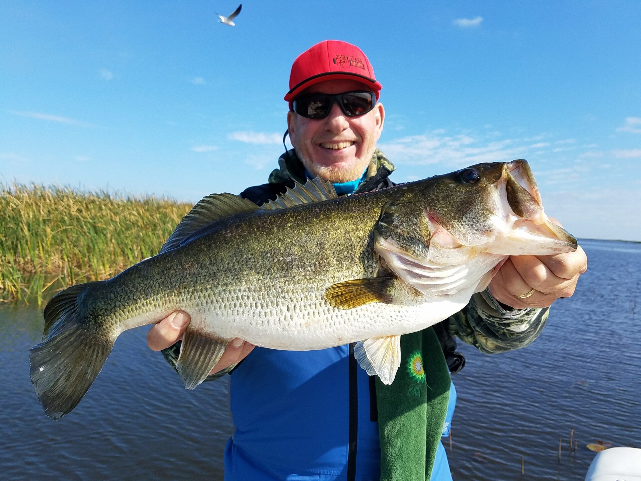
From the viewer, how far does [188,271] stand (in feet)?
6.70

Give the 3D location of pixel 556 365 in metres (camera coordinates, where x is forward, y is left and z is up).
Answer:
(8.35, -5.03, -2.66)

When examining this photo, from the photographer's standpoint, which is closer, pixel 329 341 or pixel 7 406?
pixel 329 341

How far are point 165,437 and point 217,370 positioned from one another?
3476 mm

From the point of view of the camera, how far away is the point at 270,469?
87.4 inches

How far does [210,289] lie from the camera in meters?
2.01

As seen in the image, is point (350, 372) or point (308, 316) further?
point (350, 372)

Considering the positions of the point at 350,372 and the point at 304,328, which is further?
the point at 350,372

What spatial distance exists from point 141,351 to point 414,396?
6365 millimetres

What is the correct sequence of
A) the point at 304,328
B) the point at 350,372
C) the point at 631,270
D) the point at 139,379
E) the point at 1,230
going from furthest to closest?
the point at 631,270
the point at 1,230
the point at 139,379
the point at 350,372
the point at 304,328

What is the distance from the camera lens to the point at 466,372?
7777mm

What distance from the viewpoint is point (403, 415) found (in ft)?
7.03

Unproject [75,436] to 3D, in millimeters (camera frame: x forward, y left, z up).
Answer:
(4770, 2980, -2383)

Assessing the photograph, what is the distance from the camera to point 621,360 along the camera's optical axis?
8.77m

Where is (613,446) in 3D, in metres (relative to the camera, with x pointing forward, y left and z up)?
(5.41, -4.04, -2.84)

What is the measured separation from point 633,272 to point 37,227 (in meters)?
34.8

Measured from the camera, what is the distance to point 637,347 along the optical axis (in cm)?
982

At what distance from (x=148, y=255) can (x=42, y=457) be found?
583 centimetres

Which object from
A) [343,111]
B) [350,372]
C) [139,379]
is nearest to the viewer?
[350,372]

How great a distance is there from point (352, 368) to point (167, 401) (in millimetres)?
4511

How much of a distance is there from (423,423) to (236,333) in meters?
1.19

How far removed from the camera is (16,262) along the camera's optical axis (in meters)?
8.83

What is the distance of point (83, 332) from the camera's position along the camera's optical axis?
2.12m
